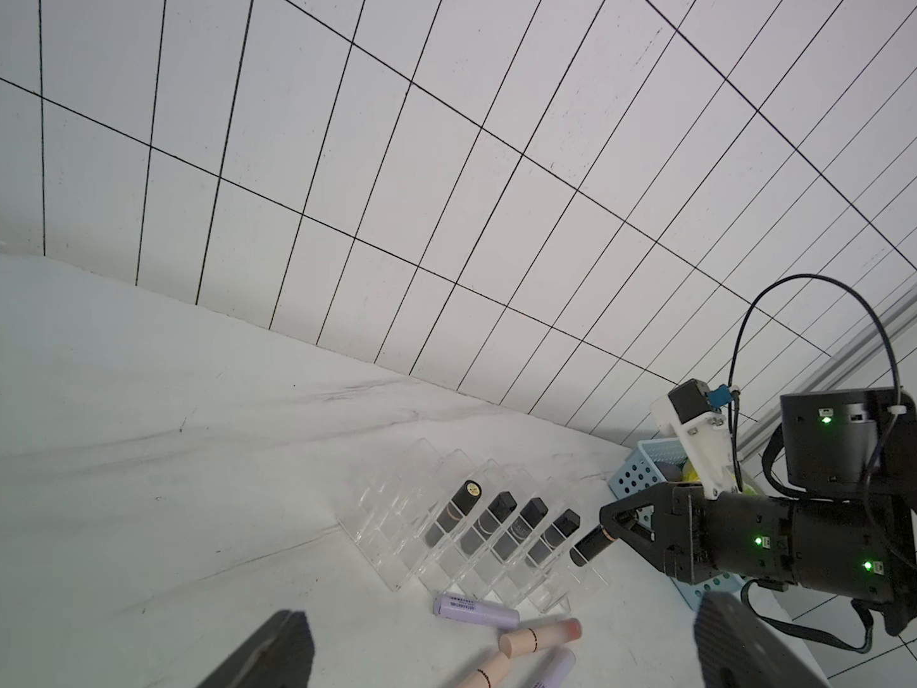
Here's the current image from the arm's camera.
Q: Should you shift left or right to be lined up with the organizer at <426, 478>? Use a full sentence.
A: To center on the organizer at <426, 478>, the arm must translate left.
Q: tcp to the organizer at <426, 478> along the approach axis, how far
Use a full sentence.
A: For the fingertips to be even with the organizer at <426, 478>, the arm must advance 12.1 inches.
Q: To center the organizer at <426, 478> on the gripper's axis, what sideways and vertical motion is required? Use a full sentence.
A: The sideways and vertical offset from the gripper's axis to the organizer at <426, 478> is 2.2 inches to the left and 8.3 inches down.
